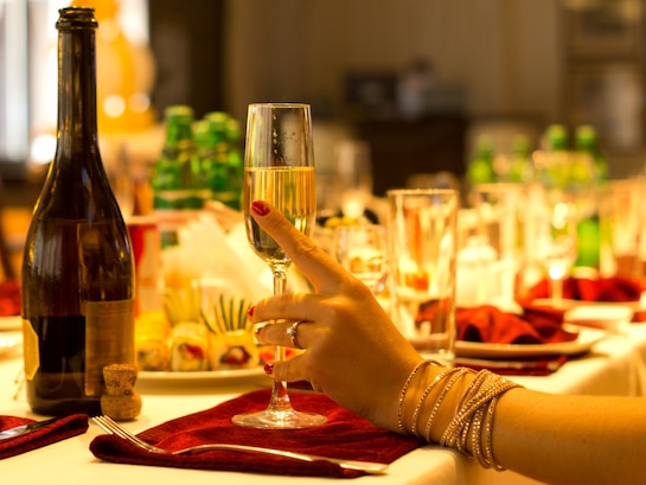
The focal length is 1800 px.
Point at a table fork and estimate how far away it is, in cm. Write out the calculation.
Location: (235, 446)
Opposite edges: (93, 420), (387, 467)
Size in pixels = √((387 - 93)² + (467 - 420)²) = 298 px
True size ≈ 20.9 cm
Depth = focal length · true size / size in pixels = 1800 · 20.9 / 298 = 126.2 cm
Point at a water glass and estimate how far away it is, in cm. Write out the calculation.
Location: (423, 268)
Opposite edges: (419, 190), (429, 357)
Size in pixels = √((429 - 419)² + (357 - 190)²) = 167 px
True size ≈ 14.3 cm
Depth = focal length · true size / size in pixels = 1800 · 14.3 / 167 = 154.1 cm
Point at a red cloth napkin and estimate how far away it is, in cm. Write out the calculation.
Location: (221, 429)
Opposite edges: (90, 446), (417, 439)
Size in pixels = √((417 - 90)² + (446 - 439)²) = 327 px
True size ≈ 22.7 cm
Depth = focal length · true size / size in pixels = 1800 · 22.7 / 327 = 125.0 cm
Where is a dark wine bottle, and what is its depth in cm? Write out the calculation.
Location: (75, 249)
Opposite edges: (71, 413), (82, 7)
Size in pixels = √((82 - 71)² + (413 - 7)²) = 406 px
True size ≈ 30.3 cm
Depth = focal length · true size / size in pixels = 1800 · 30.3 / 406 = 134.3 cm
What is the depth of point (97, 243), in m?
1.365
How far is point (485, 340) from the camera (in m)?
1.644
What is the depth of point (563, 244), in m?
2.065
